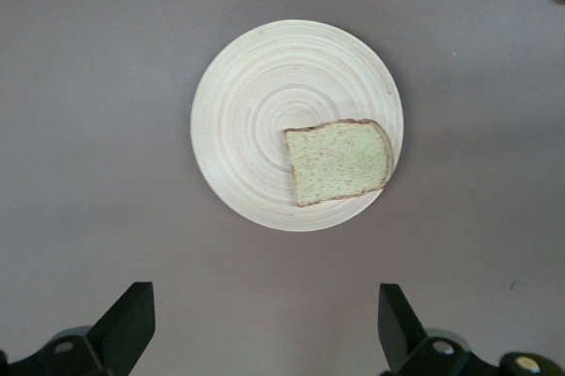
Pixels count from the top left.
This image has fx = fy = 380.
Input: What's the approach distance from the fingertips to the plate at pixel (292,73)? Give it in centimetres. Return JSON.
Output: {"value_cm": 39.7}
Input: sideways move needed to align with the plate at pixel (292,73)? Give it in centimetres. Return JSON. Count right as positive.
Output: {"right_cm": 1.3}
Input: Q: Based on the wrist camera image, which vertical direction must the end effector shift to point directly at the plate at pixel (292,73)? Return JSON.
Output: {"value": "up"}
